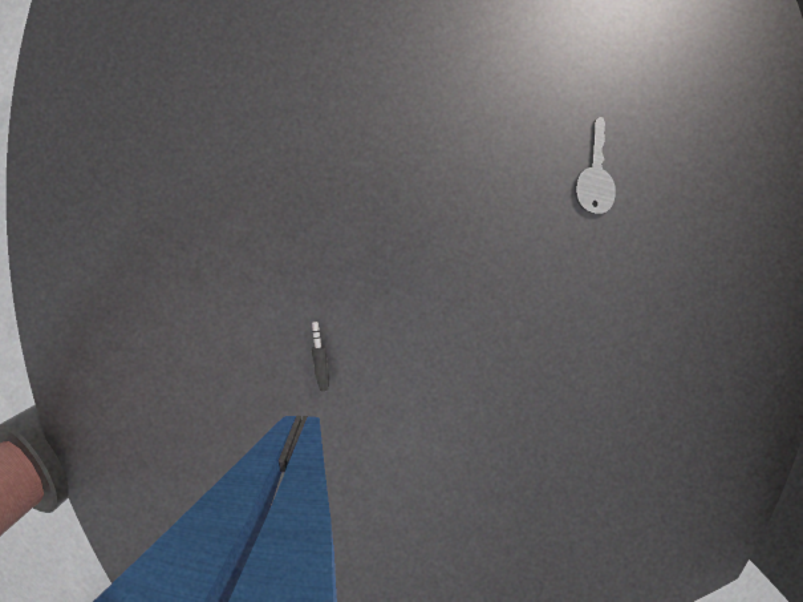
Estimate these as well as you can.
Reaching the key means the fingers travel 15 cm right, 10 cm up and 6 cm forward.
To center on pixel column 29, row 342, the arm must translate left.
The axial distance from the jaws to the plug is 6 cm.
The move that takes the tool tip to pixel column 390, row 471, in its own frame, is 4 cm right, 7 cm down and 6 cm forward.
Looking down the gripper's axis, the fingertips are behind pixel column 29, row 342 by 7 cm.
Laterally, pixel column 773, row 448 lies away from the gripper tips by 40 cm right.
